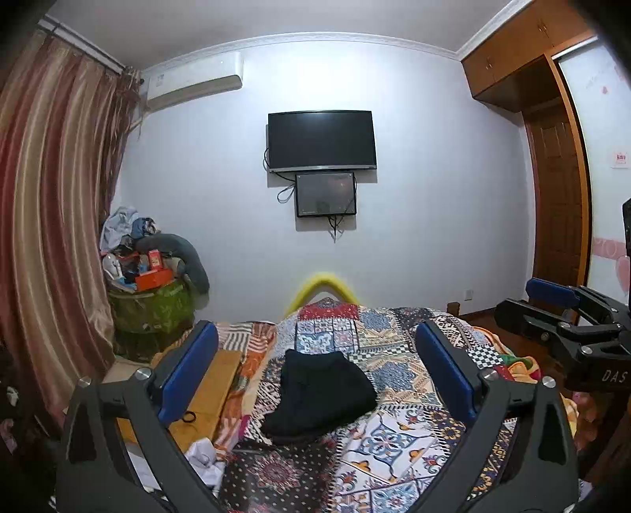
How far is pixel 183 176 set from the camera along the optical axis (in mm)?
1573

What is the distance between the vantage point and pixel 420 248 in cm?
173.9

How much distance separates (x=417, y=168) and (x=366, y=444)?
1.776 metres

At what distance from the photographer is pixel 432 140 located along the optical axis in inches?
63.48

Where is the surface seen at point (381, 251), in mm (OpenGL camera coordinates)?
(467, 24, -1727)

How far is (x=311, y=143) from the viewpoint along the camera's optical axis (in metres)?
1.533

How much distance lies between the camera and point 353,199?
1.588 metres

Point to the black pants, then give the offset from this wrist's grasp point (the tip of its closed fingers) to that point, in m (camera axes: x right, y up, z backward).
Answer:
[322, 395], offset (0.011, -0.304, -0.384)

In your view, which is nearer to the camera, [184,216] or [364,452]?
[364,452]

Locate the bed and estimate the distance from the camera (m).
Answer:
(394,442), 0.317 m

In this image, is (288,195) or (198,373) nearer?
(198,373)

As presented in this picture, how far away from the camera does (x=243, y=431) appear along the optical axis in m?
0.426

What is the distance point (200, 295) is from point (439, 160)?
214.7cm

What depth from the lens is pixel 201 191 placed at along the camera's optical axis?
1.599m

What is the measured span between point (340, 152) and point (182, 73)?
4.865ft

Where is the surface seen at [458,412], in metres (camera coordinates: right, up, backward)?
(0.055, -0.062, -0.068)

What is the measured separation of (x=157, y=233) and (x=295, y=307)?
3.721ft

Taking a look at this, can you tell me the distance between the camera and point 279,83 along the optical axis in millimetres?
1507
